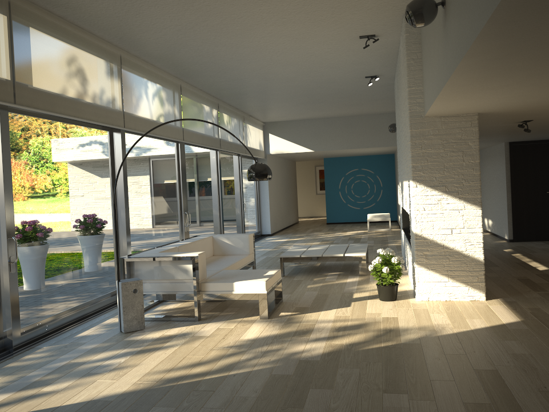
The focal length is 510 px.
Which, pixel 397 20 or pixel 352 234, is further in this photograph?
pixel 352 234

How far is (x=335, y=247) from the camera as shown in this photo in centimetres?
792

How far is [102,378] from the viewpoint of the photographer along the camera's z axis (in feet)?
11.8

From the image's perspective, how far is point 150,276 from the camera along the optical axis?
17.1 feet

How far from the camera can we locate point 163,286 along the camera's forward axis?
5189mm

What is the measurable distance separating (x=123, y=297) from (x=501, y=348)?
127 inches

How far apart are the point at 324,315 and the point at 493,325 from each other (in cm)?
154

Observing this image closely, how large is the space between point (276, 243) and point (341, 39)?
21.2 ft

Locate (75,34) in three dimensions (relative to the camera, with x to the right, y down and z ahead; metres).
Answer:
(-2.05, -1.77, 5.19)

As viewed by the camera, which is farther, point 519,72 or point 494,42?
point 519,72

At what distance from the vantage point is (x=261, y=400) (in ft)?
10.1

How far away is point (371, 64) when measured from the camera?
7491 mm

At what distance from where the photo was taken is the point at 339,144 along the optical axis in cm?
1315

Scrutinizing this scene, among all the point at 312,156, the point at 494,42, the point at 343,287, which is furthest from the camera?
the point at 312,156

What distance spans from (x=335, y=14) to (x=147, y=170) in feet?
10.5

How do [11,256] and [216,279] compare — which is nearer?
[11,256]

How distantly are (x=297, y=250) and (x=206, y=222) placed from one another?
2.00 metres

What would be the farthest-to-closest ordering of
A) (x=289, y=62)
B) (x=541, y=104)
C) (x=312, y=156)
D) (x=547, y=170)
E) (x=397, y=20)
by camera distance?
1. (x=312, y=156)
2. (x=547, y=170)
3. (x=289, y=62)
4. (x=397, y=20)
5. (x=541, y=104)

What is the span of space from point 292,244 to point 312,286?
4956 millimetres

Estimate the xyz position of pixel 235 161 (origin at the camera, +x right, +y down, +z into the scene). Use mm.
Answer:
(-882, -998, 11320)

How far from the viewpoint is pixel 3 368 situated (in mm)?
3910

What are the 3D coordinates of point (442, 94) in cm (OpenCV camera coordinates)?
(132, -88, 397)

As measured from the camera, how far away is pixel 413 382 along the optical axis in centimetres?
324
